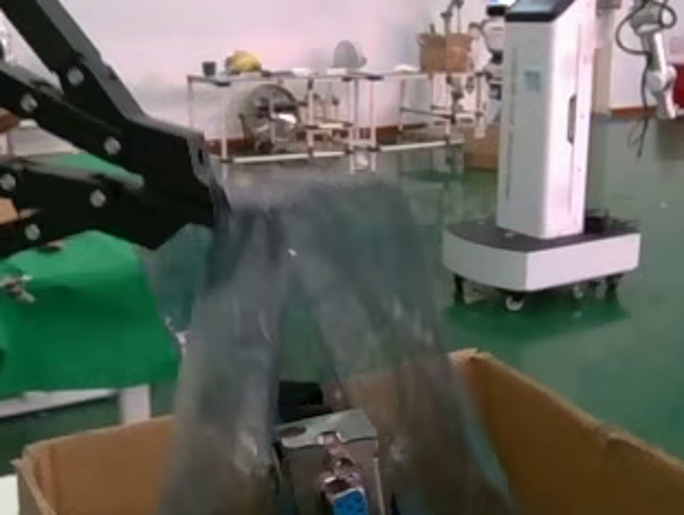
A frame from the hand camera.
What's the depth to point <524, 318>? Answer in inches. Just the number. 128.2
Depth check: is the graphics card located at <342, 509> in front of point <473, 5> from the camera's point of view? yep
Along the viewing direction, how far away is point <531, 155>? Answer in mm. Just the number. 3265
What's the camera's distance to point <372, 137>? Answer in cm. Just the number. 604.8
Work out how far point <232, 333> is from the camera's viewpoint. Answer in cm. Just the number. 18.9
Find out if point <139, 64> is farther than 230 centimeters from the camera yep
